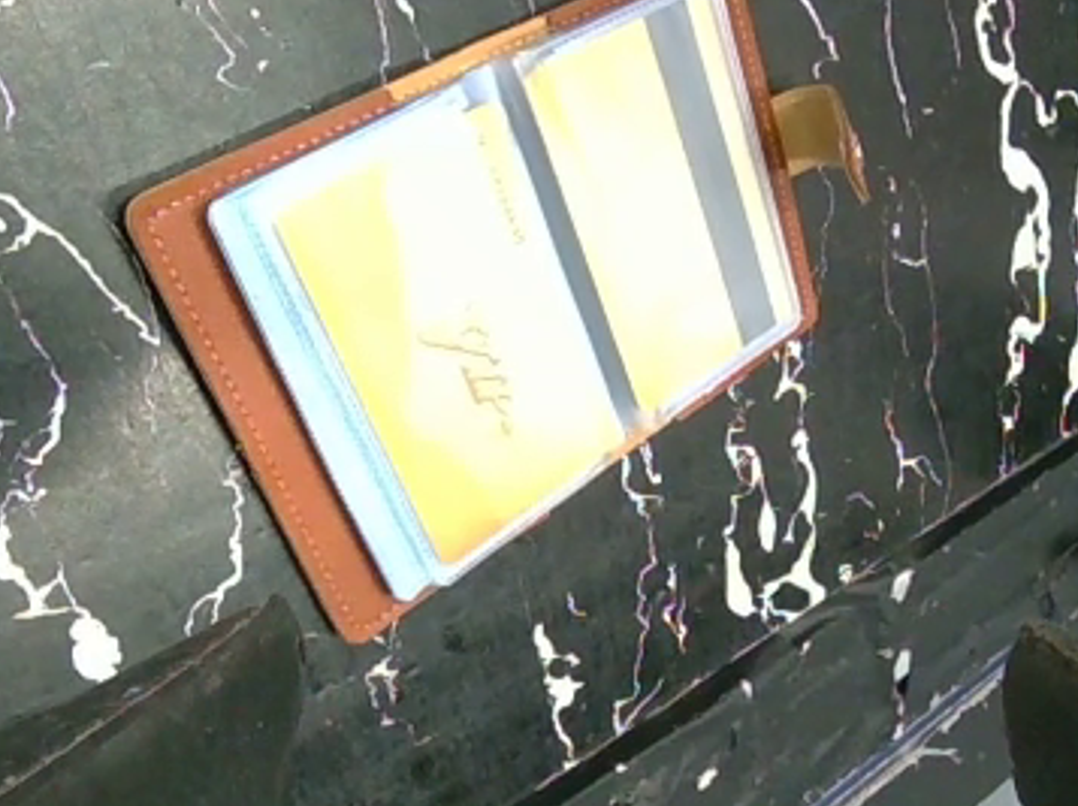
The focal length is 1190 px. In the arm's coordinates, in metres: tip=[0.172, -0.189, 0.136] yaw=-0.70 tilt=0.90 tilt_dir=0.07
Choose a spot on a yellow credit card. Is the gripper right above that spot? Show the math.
Yellow credit card: at (436, 291)
Going straight down, the gripper lands at: (258, 440)
Error right in the image ~ 0.039 m
Error up in the image ~ 0.026 m
Image right, in the arm's axes = (cos(yaw), sin(yaw)) = (cos(-0.70), sin(-0.70)) = (0.765, -0.644)
Image up, in the arm's axes = (-sin(yaw), cos(yaw)) = (0.644, 0.765)
Move = error right * image right + error up * image up = 0.039 * (0.765, -0.644) + 0.026 * (0.644, 0.765) = (0.047, -0.005) m
Goal = tip + move = (0.172, -0.189) + (0.047, -0.005) = (0.219, -0.194) m
Length of the move = sqrt(0.047**2 + (-0.005)**2) = 0.047 m
Lined up (within 0.02 m)? 0.047 >= 0.02, so no
